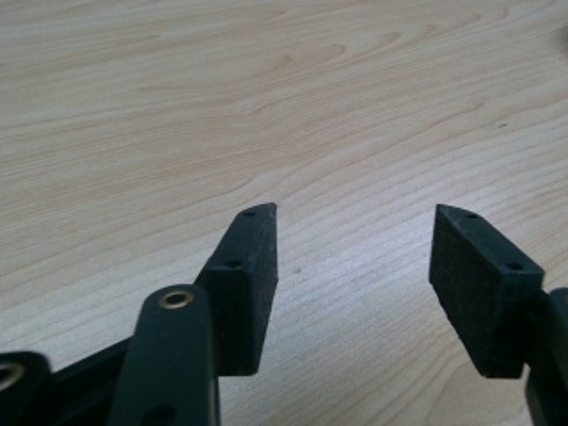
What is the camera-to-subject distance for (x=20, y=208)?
0.182 metres

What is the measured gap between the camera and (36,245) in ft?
0.558

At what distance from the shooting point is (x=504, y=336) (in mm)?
71

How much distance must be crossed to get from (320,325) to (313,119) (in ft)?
0.403

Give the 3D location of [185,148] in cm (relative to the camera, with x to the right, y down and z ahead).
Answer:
(-5.1, -3.4, 20.7)

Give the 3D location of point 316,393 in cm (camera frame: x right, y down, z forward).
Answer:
(1.2, 6.3, 13.4)

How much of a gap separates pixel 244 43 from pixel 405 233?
18.1 centimetres

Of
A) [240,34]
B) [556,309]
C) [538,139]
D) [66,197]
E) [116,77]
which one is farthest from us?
[240,34]

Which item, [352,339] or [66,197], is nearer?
[352,339]

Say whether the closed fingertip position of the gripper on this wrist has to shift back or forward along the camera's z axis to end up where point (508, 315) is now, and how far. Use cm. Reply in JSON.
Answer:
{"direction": "back", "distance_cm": 4.3}

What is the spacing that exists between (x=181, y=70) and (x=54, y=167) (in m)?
0.098

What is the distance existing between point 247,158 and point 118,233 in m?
0.071

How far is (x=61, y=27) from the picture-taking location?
10.83 inches

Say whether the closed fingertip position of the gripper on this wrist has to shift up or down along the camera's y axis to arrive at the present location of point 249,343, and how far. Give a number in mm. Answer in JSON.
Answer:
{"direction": "down", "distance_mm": 19}

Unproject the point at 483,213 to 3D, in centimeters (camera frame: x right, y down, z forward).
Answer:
(9.9, 0.0, 18.2)

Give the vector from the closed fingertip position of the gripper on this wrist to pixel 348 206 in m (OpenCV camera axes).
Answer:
(0.012, -0.011, 0.072)

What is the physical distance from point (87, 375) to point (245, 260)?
32mm

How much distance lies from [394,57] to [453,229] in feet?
0.704

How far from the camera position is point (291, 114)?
0.226 m

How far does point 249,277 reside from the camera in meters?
0.074

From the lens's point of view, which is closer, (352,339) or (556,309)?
(556,309)

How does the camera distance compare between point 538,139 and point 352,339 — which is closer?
point 352,339

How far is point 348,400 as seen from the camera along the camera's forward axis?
0.133 meters

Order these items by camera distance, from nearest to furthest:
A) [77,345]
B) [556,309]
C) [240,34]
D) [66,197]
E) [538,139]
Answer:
[556,309], [77,345], [66,197], [538,139], [240,34]

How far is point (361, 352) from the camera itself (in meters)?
0.142

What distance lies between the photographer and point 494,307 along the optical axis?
0.230ft

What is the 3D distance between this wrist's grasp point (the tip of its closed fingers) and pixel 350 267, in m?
0.055
